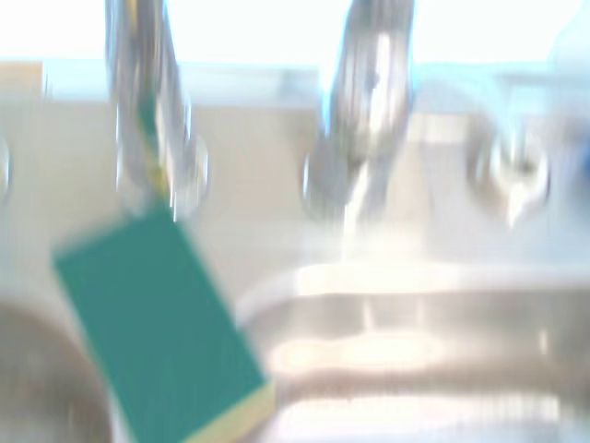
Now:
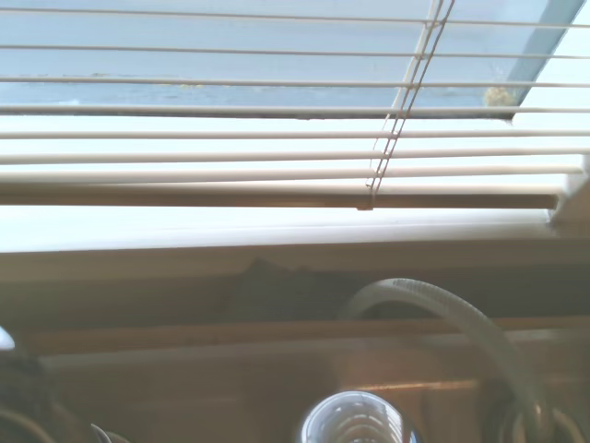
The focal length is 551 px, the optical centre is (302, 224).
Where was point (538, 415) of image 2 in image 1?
[511, 149]
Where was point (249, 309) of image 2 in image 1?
hidden
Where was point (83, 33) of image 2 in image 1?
out of view
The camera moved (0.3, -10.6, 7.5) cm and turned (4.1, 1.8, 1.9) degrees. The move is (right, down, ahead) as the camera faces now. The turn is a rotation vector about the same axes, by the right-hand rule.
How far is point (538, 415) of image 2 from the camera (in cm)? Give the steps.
Same point in image 1: (511, 149)
Lens distortion: small
With the camera's turn undone = (511, 149) rotated by (-4.1, -1.8, -1.9) degrees = (488, 183)
Disparity in y = 183 - 415 = -232 px
Pixels from centre = 183 - 224 = -41 px
Depth = (focal length × move down - pixels from centre × move ahead) / disparity = (551 × (-10.6) - (-41) × 7.5) / (-232) = (-5840.6 - (-307.5)) / (-232) = -5533.1 / (-232) = 23.8 cm
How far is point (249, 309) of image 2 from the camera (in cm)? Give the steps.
Same point in image 1: hidden, so can't triangulate
Depth ≈ 45.2 cm
